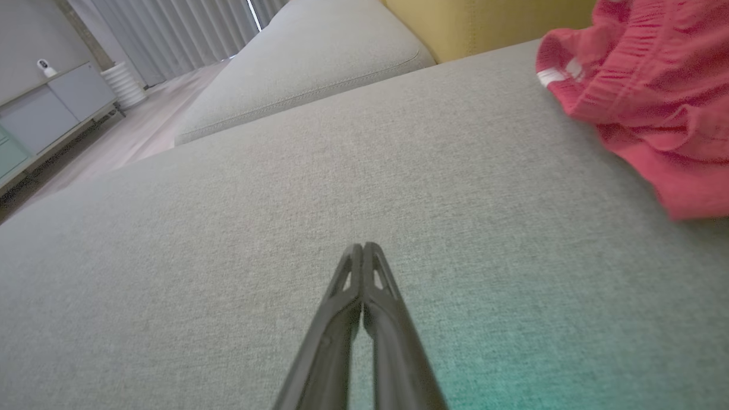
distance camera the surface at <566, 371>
The camera is 9.7 cm from the surface at <566, 371>.
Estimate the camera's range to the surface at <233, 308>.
I'd estimate 14.8 cm.
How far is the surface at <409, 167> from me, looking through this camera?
Approximately 19.3 cm.
